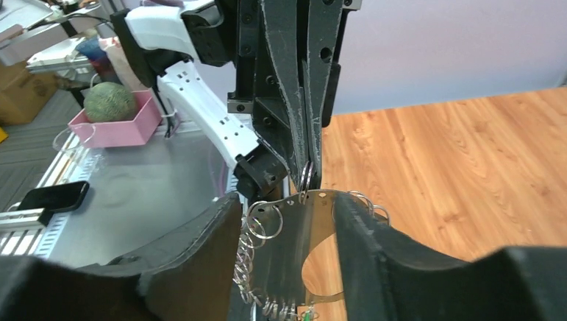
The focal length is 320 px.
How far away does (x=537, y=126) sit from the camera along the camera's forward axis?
0.665m

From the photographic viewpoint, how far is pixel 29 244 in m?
0.631

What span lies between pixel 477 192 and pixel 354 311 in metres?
0.584

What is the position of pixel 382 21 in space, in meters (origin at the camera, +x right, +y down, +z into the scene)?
(0.213, -0.297, 0.671)

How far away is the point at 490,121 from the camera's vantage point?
0.693 meters

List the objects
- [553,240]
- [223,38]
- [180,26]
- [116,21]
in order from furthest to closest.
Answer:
[553,240] → [116,21] → [180,26] → [223,38]

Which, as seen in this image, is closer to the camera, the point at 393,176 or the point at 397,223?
the point at 397,223

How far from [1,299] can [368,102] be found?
0.837m

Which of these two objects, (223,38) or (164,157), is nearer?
(223,38)

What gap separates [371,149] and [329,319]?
0.364 metres

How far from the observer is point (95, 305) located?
0.145 ft

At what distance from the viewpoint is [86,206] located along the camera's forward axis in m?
0.680

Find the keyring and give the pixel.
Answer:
(303,244)

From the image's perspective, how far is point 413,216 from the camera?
22.03 inches

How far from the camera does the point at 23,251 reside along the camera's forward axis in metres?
0.622

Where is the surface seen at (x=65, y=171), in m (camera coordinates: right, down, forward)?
(-0.530, 0.026, 0.767)

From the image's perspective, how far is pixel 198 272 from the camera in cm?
8.0

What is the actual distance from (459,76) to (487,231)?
0.414 meters
